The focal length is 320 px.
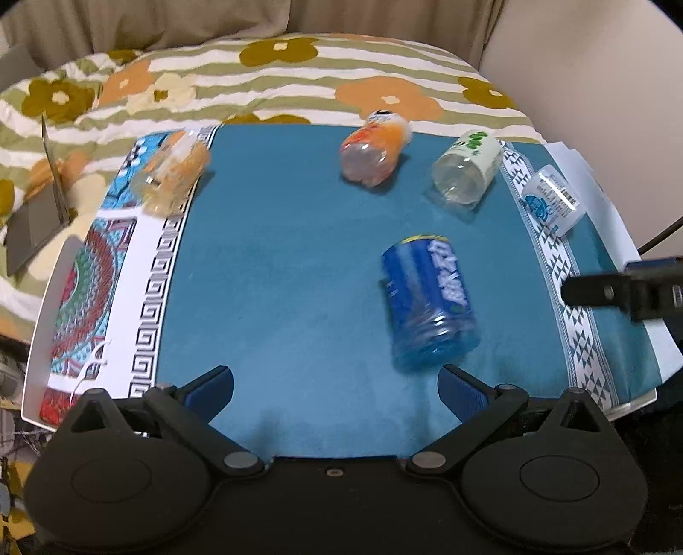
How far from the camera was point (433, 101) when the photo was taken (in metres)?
0.746

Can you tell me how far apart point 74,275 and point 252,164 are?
23.9cm

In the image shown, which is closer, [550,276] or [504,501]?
[504,501]

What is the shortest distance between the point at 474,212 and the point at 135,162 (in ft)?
1.417

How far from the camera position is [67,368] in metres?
0.214

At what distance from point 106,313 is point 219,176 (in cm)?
19.5

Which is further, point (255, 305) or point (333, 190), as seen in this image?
point (333, 190)

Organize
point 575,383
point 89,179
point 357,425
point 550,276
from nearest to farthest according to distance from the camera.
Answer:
point 357,425, point 575,383, point 550,276, point 89,179

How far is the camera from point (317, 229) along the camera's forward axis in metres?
0.305

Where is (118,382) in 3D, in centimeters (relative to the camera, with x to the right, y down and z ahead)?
(-18.8, 7.5, 22.4)

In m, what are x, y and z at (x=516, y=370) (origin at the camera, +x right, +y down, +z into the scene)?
(0.168, 0.069, 0.254)

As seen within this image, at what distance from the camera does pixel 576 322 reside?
28.2 cm

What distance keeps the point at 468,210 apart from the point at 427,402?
8.66 inches

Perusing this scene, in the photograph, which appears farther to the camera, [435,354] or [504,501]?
[435,354]

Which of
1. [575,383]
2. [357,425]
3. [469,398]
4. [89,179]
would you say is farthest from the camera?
[89,179]

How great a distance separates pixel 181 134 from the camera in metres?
0.281

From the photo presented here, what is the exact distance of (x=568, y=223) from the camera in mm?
295

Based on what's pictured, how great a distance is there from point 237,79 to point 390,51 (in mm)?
539

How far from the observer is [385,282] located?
284 millimetres

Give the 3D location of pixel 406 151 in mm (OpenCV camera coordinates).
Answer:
(90, -183, 367)

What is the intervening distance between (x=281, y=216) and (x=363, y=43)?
1002 mm

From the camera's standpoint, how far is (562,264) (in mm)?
314

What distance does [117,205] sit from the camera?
30.4cm
